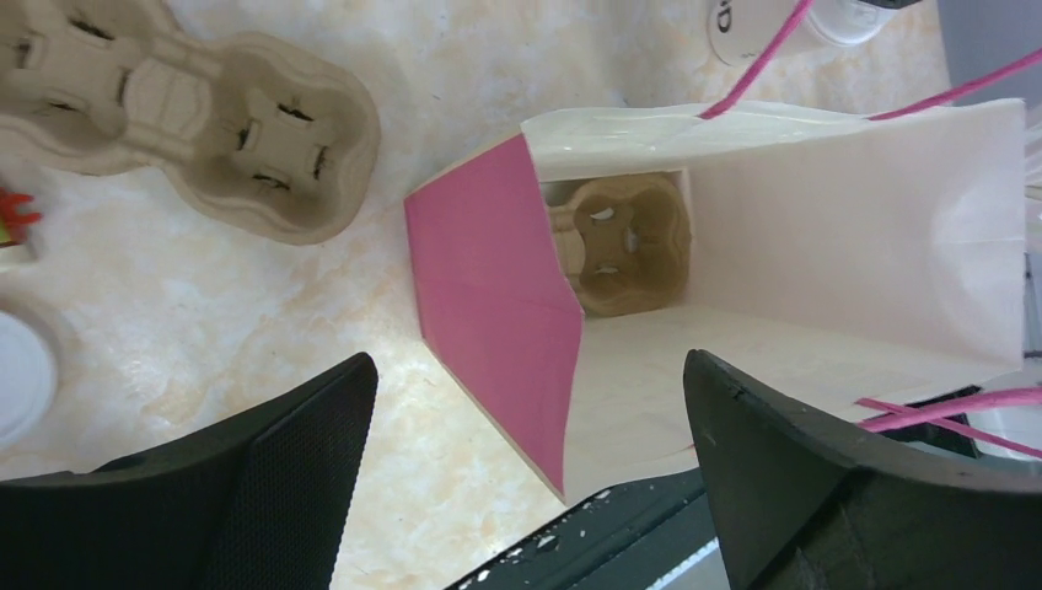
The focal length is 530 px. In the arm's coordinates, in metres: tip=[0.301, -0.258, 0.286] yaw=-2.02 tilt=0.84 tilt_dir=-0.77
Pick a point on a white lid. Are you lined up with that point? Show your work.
White lid: at (27, 359)
Where the gripper would land, going straight down: (420, 296)
Gap right in the image ≈ -0.228 m
Gap up in the image ≈ -0.034 m
Image right, in the arm's axes = (cos(yaw), sin(yaw)) = (cos(-2.02), sin(-2.02)) = (-0.434, -0.901)
Image up, in the arm's axes = (-sin(yaw), cos(yaw)) = (0.901, -0.434)
Move = gap right · image right + gap up · image up = -0.228 · (-0.434, -0.901) + (-0.034) · (0.901, -0.434) = (0.068, 0.220) m
Target = tip + move = (0.301, -0.258) + (0.068, 0.220) = (0.369, -0.038) m
Length of the move = √(0.068² + 0.220²) = 0.230 m
Lined up (within 0.02 m)? 0.230 ≥ 0.02, so no
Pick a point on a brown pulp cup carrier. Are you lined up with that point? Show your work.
Brown pulp cup carrier: at (232, 111)
Where the gripper would land, going straight down: (420, 296)
Gap right in the image ≈ -0.108 m
Gap up in the image ≈ 0.111 m
Image right, in the arm's axes = (cos(yaw), sin(yaw)) = (cos(-2.02), sin(-2.02)) = (-0.434, -0.901)
Image up, in the arm's axes = (-sin(yaw), cos(yaw)) = (0.901, -0.434)
Move = gap right · image right + gap up · image up = -0.108 · (-0.434, -0.901) + 0.111 · (0.901, -0.434) = (0.147, 0.049) m
Target = tip + move = (0.301, -0.258) + (0.147, 0.049) = (0.448, -0.209) m
Length of the move = √(0.147² + 0.049²) = 0.155 m
Lined up (within 0.02 m)? 0.155 ≥ 0.02, so no
